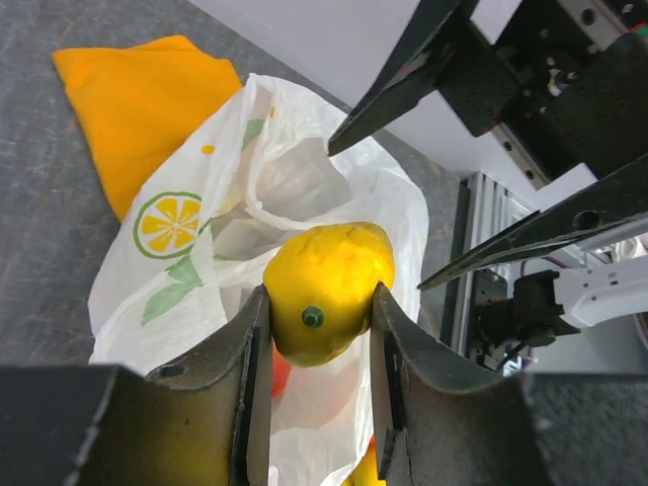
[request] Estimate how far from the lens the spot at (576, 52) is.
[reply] approximately 17.3 cm
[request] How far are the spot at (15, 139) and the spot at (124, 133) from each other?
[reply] approximately 10.2 cm
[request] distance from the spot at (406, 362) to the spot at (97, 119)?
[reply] approximately 47.7 cm
